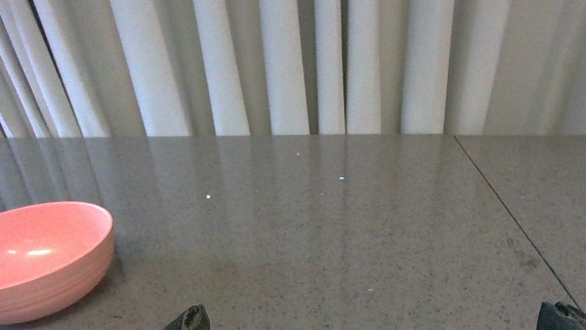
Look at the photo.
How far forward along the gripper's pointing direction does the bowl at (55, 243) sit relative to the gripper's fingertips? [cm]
24.5 cm
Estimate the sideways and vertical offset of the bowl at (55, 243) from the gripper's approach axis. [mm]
Left 267 mm, down 140 mm
